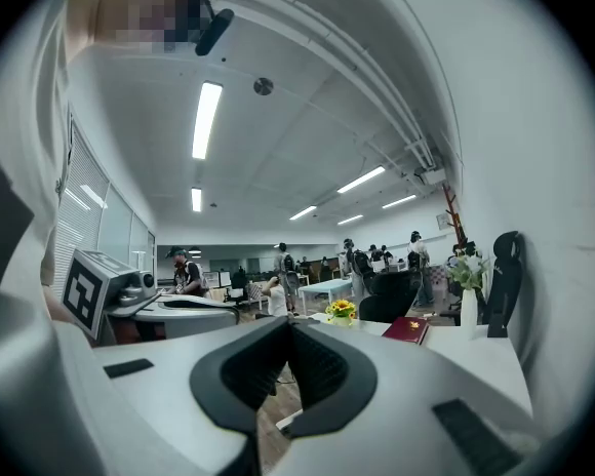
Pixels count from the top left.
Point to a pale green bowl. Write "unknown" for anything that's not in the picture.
unknown
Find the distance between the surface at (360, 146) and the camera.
305 centimetres
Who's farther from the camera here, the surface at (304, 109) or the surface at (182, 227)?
the surface at (182, 227)
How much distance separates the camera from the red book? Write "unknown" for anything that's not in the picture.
56 centimetres
